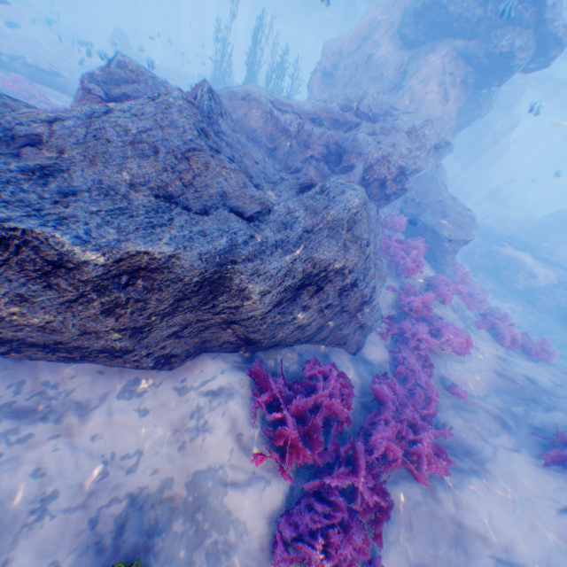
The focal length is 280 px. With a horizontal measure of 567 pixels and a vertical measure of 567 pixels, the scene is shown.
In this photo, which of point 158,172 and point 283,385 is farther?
point 283,385

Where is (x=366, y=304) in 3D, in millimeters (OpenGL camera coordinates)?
(1989, -500, -6809)

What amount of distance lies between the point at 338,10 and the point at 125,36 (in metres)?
22.9

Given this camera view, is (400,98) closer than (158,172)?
No

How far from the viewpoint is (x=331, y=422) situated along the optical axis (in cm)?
530

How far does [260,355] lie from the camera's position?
534 cm

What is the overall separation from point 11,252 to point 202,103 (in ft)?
15.4

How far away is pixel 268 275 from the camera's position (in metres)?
4.28

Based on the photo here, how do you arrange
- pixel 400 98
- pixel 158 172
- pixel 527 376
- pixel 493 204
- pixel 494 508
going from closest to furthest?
pixel 158 172 → pixel 494 508 → pixel 527 376 → pixel 400 98 → pixel 493 204

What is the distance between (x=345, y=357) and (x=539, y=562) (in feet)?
15.9

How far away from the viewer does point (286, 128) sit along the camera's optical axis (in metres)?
9.28

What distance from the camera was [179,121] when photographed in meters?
4.74

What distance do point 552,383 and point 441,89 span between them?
1343 cm

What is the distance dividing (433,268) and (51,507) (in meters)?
14.8

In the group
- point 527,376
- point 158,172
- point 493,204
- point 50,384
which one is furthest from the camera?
point 493,204

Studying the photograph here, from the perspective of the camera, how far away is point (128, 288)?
11.3 ft

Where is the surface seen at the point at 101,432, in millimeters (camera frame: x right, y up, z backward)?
(-2664, -2184, -4148)

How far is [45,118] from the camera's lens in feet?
13.3

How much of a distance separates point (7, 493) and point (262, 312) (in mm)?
3820

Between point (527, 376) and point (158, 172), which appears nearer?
point (158, 172)

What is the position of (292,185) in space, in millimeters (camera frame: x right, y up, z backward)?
(189, 1990, -5762)

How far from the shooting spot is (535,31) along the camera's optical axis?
39.5 feet

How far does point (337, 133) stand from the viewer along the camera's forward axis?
9625 mm
